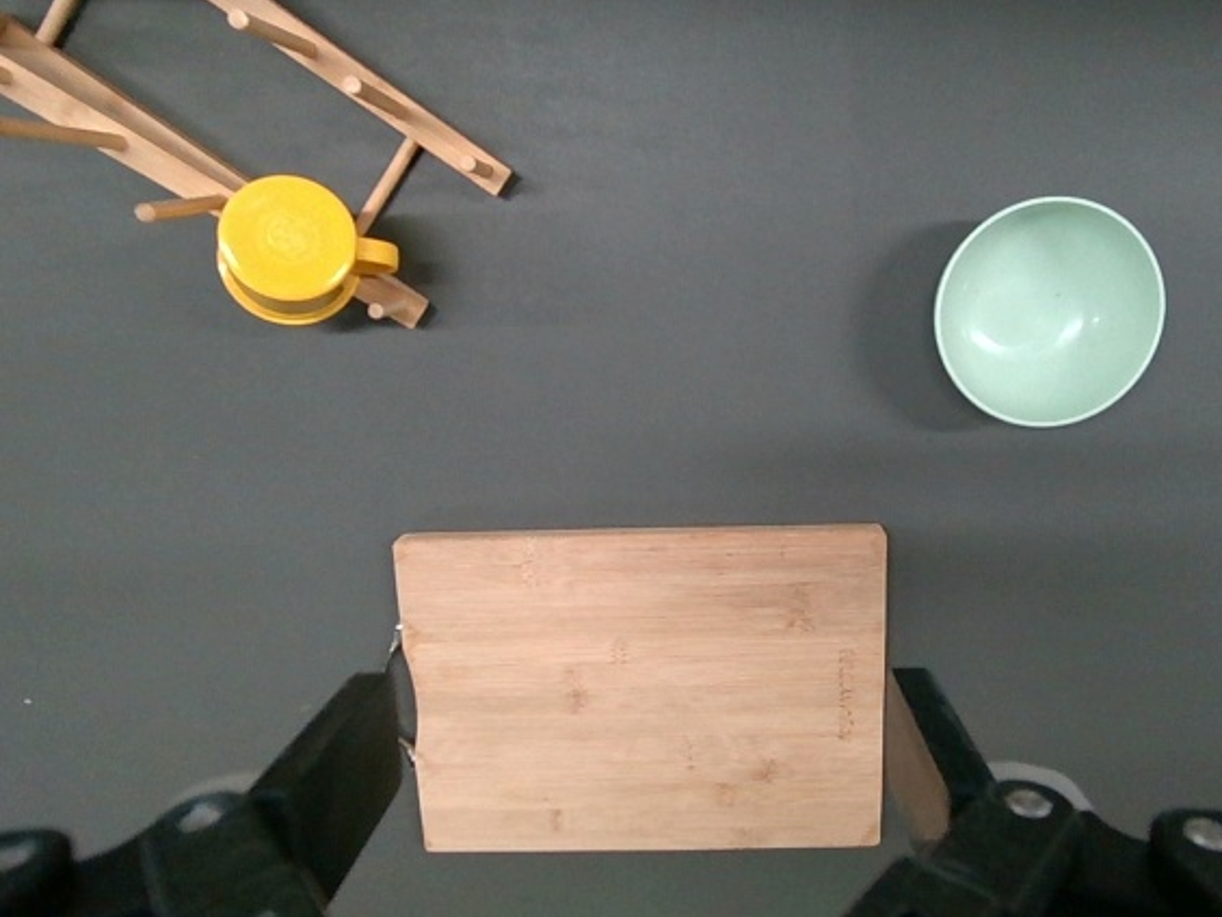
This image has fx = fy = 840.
How far into the scene is the yellow cup at pixel [295, 258], counting from the camera?
[A] 0.62 m
[B] 0.43 m
[C] 0.89 m
[D] 0.30 m
Answer:
B
Width of the pale green bowl at pixel [1050, 295] please.
[A] 0.07 m
[B] 0.13 m
Answer:
B
